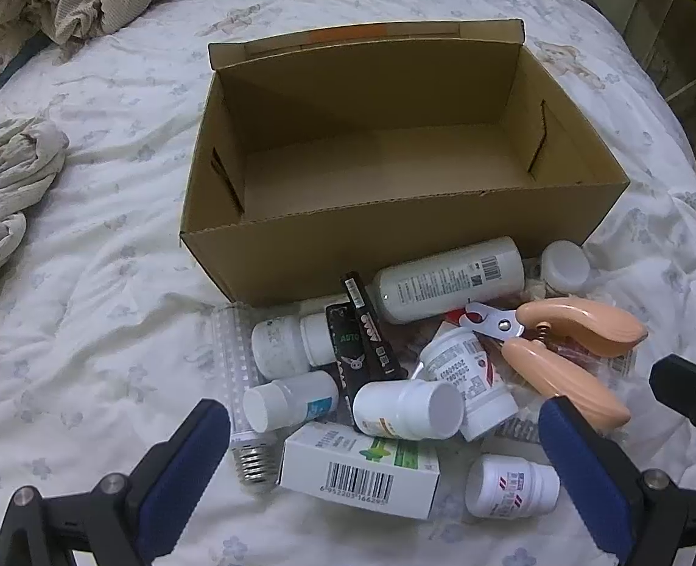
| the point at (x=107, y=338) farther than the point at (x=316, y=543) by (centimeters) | 6.8 |
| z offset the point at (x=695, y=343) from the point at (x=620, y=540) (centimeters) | 17.2 |
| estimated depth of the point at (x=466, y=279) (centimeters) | 21.6 |
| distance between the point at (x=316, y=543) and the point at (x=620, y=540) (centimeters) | 18.7 |
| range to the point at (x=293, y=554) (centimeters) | 18.1 |
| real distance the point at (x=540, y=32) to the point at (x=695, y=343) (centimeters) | 54.7 |
